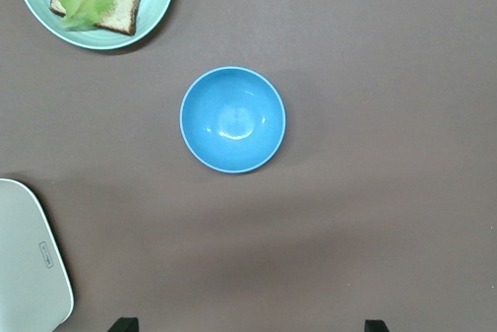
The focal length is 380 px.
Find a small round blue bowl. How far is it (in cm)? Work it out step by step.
Position in the image: (231, 109)
Opposite edges: (232, 66), (232, 172)
Size in the image = 172 - 66 = 106 px
Real size ≈ 13.7 cm
Distance from the camera = focal length * real size / size in the image = 380 * 13.7 / 106 = 49.1 cm
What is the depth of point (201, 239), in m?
0.570
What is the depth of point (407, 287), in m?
0.595
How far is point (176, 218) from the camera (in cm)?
56.3
